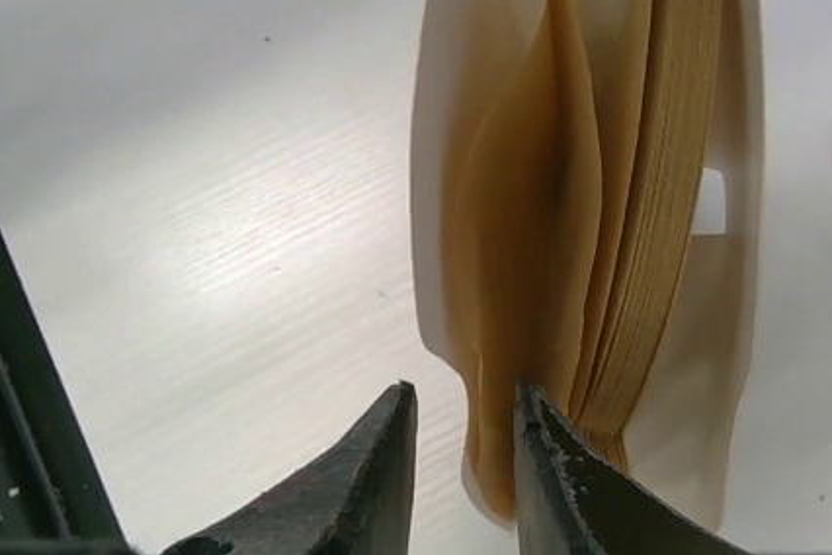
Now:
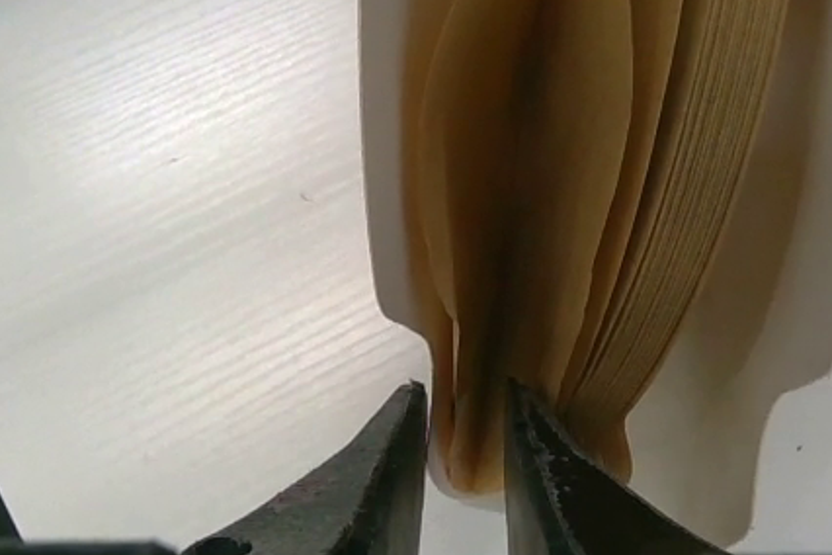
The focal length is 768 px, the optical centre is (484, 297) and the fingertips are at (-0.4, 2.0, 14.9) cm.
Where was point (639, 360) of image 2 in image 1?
[630, 380]
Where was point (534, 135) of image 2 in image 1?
[556, 225]
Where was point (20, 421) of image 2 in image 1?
[150, 487]
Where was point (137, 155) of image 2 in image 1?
[247, 265]
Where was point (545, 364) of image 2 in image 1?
[554, 385]
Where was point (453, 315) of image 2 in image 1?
[478, 351]
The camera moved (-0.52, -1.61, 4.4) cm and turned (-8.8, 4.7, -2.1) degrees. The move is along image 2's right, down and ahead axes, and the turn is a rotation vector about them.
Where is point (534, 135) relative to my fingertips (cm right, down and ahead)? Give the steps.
Match in image 1: (556, 225)
Lens distortion: small
Without the rotation = (556, 225) rotated by (8.8, -4.7, 2.1) degrees = (499, 105)
Disparity in x = 499 - 534 = -35 px
Pixels from centre = 499 - 484 = 15 px
Depth = (focal length * move right - pixels from centre * move ahead) / disparity = (768 * (-0.52) - 15 * 4.4) / (-35) = (-399.36 - 66) / (-35) = -465.36 / (-35) = 13.3 cm
Right of the camera = (x - centre x) * depth / focal length = (534 - 484) * 13.3 / 768 = 0.9 cm
Down from the camera = (y - centre y) * depth / focal length = (135 - 297) * 13.3 / 768 = -2.8 cm
From the fingertips = (right, down, depth) - fingertips = (0.9, -2.8, 13.3) - (-0.4, 2.0, 14.9) = (1.3, -4.8, -1.6) cm
Would the fingertips close on that exact spot? no
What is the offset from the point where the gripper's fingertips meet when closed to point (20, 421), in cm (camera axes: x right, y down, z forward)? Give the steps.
Match in image 1: (150, 487)
Lens distortion: small
Without the rotation = (150, 487) rotated by (8.8, -4.7, 2.1) degrees = (77, 357)
Disparity in y = 357 - 421 = -64 px
Pixels from centre = 357 - 297 = 60 px
Depth = (focal length * move down - pixels from centre * move ahead) / disparity = (768 * (-1.61) - 60 * 4.4) / (-64) = (-1236.48 - 264) / (-64) = -1500.48 / (-64) = 23.4 cm
Right of the camera ~ -14.3 cm
Down from the camera ~ 3.8 cm
From the fingertips = (right, down, depth) - fingertips = (-14.3, 3.8, 23.4) - (-0.4, 2.0, 14.9) = (-13.9, 1.8, 8.5) cm
Would the fingertips close on that exact spot? no
